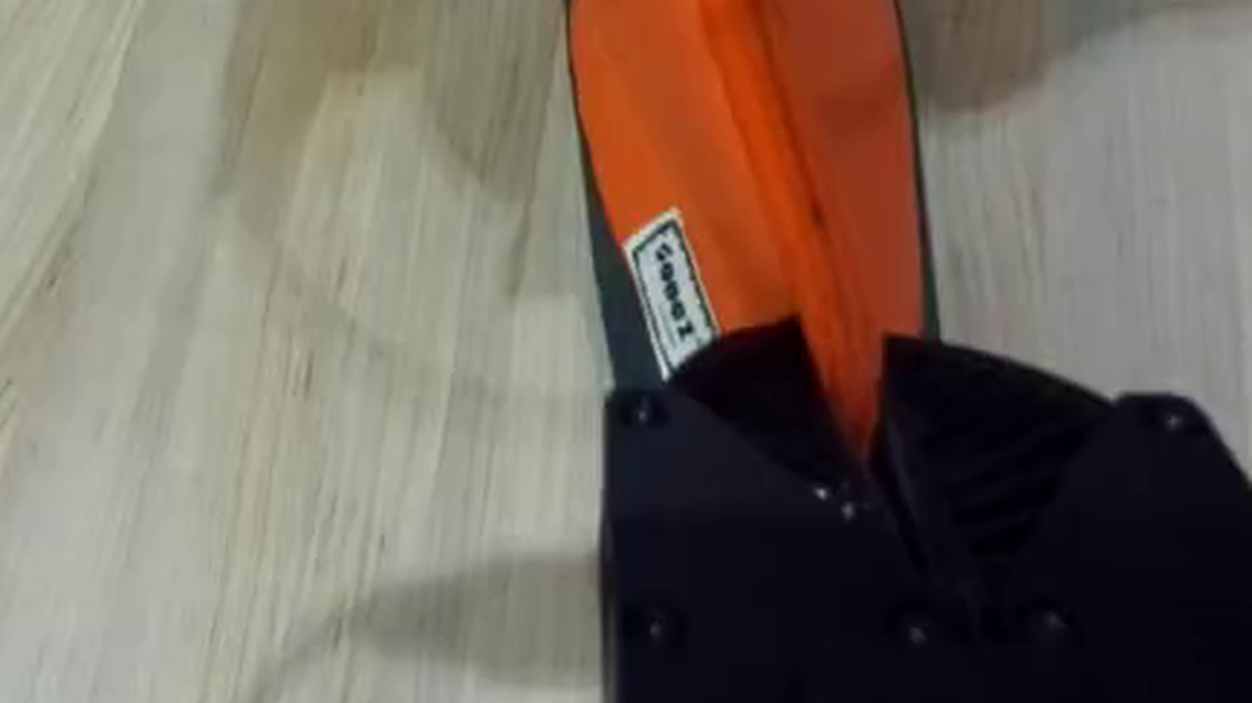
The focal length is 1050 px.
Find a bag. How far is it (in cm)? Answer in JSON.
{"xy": [738, 24], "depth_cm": 20.7}
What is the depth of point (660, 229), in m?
0.215
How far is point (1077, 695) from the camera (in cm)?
9.8
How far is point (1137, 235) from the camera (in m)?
0.275
